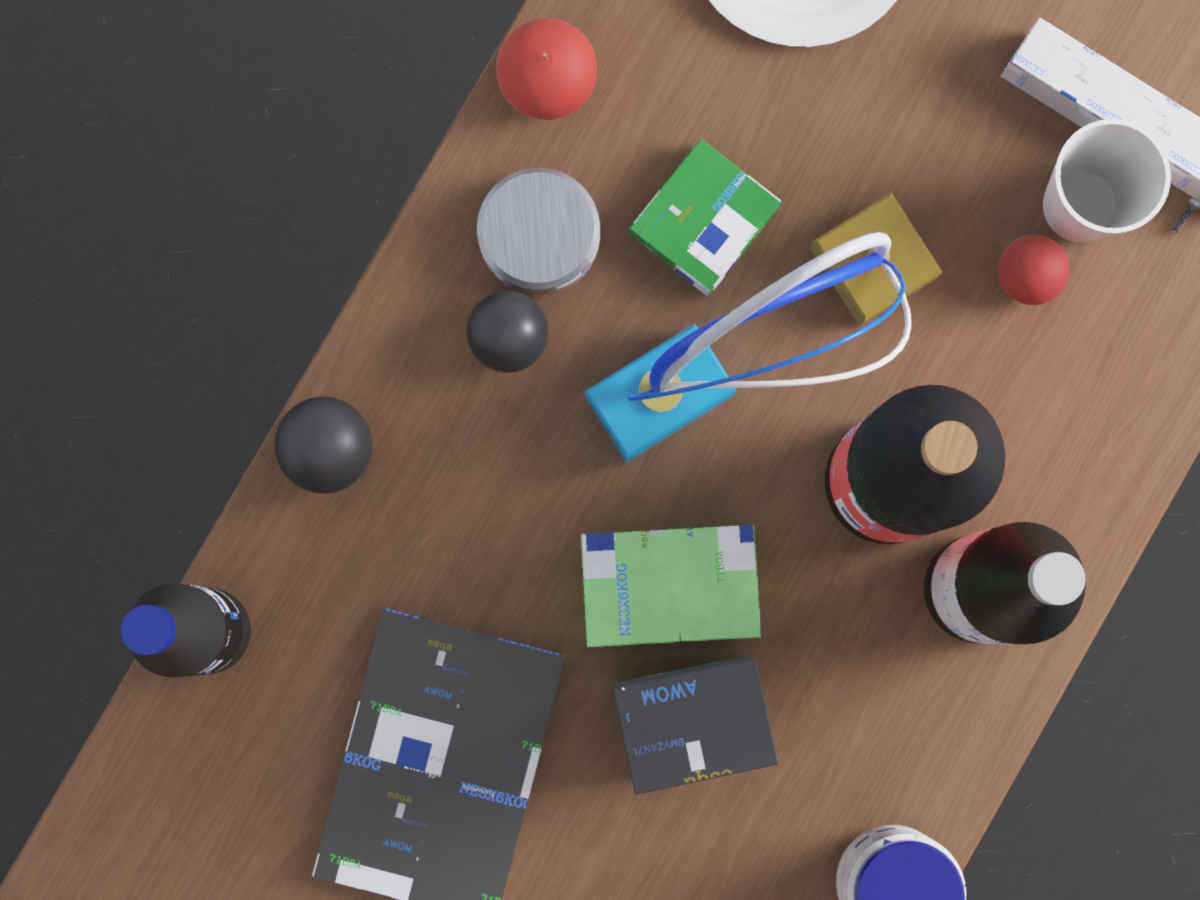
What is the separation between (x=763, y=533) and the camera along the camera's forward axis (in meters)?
1.703

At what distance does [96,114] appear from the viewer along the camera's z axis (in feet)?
8.121

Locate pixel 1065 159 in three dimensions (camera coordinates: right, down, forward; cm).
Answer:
(31.6, -19.7, 165.7)

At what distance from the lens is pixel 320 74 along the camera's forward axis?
2478mm

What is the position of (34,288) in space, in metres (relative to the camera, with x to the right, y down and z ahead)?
(-0.570, -0.163, 2.462)

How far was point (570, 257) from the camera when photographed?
1683 mm

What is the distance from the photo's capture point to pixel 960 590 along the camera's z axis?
5.014 feet

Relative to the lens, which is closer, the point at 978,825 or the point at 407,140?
the point at 978,825

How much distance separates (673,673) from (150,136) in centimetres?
110.3

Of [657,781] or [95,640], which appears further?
[95,640]

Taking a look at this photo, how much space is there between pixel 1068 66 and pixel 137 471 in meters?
1.133

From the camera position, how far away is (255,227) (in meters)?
2.466

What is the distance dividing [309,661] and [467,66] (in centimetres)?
95.0

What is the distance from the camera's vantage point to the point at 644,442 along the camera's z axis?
1.662m

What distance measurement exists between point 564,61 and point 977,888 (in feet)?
3.607

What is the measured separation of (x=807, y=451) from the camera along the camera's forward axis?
67.23 inches

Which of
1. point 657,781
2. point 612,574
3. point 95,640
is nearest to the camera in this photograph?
point 657,781
